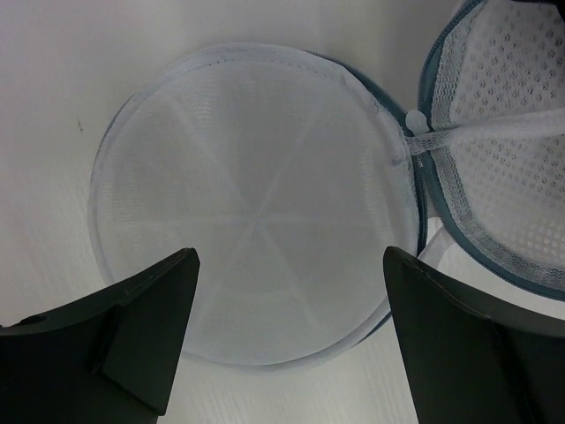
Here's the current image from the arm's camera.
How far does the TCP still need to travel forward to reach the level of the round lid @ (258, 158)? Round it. 2 inches
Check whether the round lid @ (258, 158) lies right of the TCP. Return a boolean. false
